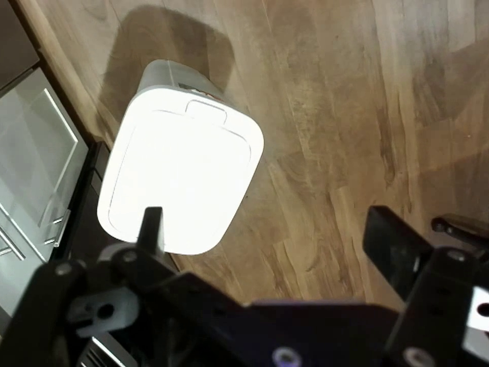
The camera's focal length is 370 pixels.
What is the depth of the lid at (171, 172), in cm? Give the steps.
True span ≈ 31.1 cm
Endpoints: (111, 154), (244, 194)
Apparent span = √((244 − 111)² + (194 − 154)²) = 139 px
Distance from the camera = focal length × true span / apparent span = 370 × 31.1 / 139 = 82.8 cm
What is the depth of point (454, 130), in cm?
153.8
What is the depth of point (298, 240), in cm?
171.8
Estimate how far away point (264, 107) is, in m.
1.392
